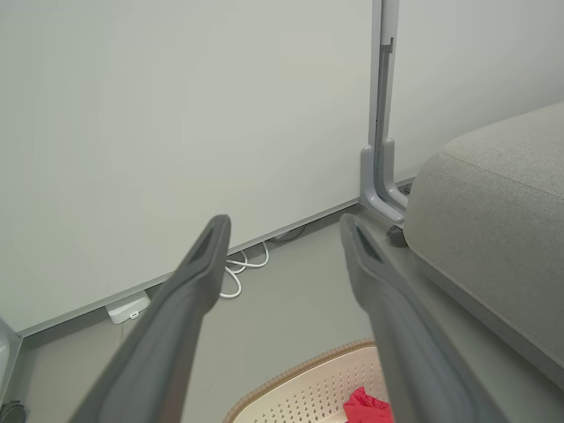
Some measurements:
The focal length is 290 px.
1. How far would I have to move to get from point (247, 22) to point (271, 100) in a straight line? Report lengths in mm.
~156 millimeters.
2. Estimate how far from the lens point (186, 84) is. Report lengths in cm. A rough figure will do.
~55 centimeters.
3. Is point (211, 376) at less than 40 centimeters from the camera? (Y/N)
N.
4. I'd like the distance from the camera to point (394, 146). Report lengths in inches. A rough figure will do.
~33 inches.
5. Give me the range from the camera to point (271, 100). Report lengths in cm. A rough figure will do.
~63 centimeters.
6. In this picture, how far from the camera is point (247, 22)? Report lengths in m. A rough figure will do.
~0.54 meters.
